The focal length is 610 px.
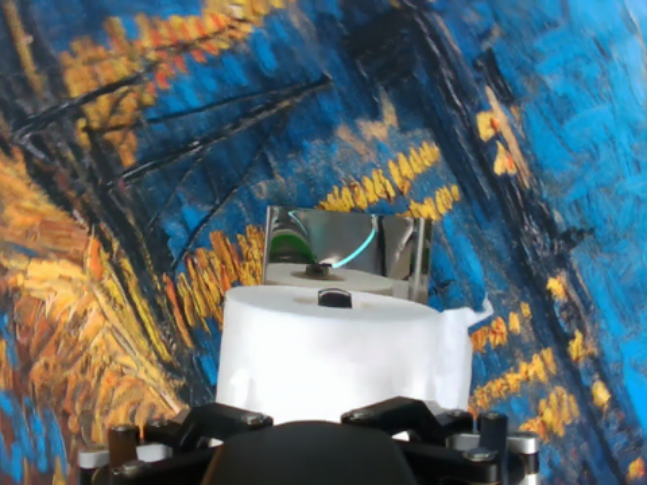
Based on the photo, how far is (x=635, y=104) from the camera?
1.238 ft

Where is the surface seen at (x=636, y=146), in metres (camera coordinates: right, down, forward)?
(0.192, -0.059, 0.380)

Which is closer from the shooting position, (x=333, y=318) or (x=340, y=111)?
(x=333, y=318)

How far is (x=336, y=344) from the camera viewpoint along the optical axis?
26.8 cm

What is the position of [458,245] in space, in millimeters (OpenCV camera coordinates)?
(85, 2, 382)

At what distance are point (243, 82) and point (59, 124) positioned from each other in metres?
0.12

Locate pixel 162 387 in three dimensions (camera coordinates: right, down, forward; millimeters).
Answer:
(-103, 93, 386)

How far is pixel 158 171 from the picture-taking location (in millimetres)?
375

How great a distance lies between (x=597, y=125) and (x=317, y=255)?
189 mm

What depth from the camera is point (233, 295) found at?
1.008ft

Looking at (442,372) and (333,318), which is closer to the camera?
(333,318)

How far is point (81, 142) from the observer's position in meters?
0.37

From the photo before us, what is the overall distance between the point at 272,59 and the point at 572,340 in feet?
0.84

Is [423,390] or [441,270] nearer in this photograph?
[423,390]

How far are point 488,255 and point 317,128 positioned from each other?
0.436 feet

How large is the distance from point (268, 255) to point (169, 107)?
4.29 inches

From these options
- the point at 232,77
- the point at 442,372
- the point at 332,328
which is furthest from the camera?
the point at 232,77

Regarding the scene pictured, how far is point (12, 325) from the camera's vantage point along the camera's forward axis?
14.99 inches

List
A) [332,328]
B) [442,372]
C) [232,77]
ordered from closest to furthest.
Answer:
[332,328] < [442,372] < [232,77]

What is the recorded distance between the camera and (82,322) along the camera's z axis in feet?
1.25

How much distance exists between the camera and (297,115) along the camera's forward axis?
37.4cm

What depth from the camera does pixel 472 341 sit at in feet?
1.27

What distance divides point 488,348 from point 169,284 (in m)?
0.21
